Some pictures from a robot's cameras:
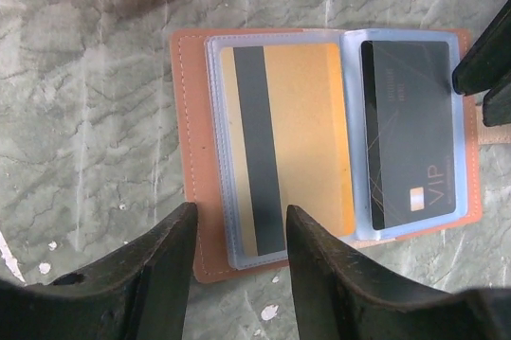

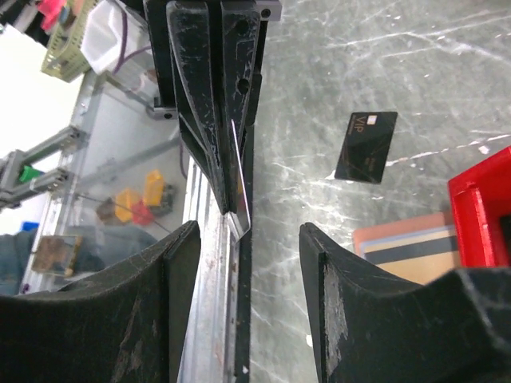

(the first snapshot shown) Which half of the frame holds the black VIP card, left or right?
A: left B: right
B
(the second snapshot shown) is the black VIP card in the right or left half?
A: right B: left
A
